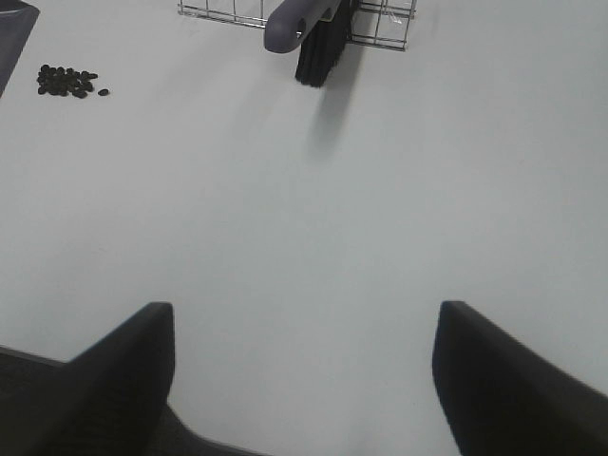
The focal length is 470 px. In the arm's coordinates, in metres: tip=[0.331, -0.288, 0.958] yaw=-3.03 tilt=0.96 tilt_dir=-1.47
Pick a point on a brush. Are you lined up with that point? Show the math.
Brush: at (306, 24)
Spot straight below the gripper: below the image
Gap right in the image ≈ 0.009 m
Gap up in the image ≈ 0.303 m
Image right, in the arm's axes = (cos(yaw), sin(yaw)) = (cos(-3.03), sin(-3.03)) = (-0.994, -0.111)
Image up, in the arm's axes = (-sin(yaw), cos(yaw)) = (0.111, -0.994)
Move = gap right × image right + gap up × image up = 0.009 × (-0.994, -0.111) + 0.303 × (0.111, -0.994) = (0.025, -0.302) m
New position = tip + move = (0.331, -0.288) + (0.025, -0.302) = (0.356, -0.590) m
Length of the move = √(0.025² + (-0.302)²) = 0.303 m
Lined up (within 0.02 m)? 0.303 ≥ 0.02, so no
